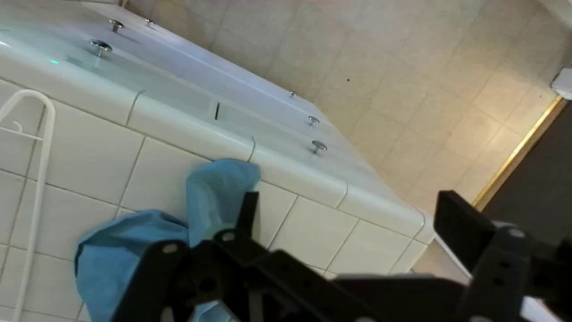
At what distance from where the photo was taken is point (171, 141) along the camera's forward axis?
0.42 m

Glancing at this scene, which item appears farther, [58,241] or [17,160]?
[58,241]

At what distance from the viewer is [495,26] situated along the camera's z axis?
1353 millimetres

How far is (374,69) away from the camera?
1349 millimetres

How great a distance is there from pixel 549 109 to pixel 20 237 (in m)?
1.97

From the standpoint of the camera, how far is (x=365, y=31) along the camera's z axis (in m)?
1.28

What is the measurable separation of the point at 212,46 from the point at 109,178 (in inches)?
36.33

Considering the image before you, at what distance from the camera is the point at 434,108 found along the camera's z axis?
1.46m

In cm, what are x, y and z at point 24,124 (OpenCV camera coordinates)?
(-30.9, -4.5, 38.5)

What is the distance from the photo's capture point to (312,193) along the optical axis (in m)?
0.48

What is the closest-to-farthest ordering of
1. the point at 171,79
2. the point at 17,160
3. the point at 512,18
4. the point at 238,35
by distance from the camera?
the point at 17,160 < the point at 171,79 < the point at 238,35 < the point at 512,18

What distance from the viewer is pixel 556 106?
1539 millimetres

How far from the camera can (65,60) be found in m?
0.39

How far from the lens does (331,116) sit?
1406 mm

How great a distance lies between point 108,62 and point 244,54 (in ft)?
2.77

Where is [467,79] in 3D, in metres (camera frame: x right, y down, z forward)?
(0.780, -0.361, 1.428)

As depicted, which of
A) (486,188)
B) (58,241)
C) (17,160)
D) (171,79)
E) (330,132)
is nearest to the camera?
(17,160)

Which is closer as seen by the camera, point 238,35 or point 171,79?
point 171,79

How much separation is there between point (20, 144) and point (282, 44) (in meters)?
1.01

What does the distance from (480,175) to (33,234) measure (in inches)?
69.97

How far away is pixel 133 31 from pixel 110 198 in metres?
0.48

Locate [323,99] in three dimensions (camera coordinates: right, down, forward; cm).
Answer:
(15.0, -26.3, 137.2)

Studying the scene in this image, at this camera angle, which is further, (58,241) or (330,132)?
(330,132)
